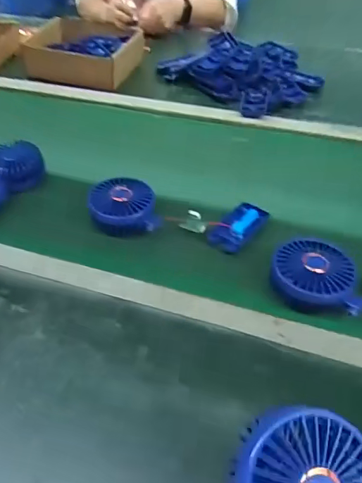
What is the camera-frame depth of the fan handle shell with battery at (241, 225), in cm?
57.7
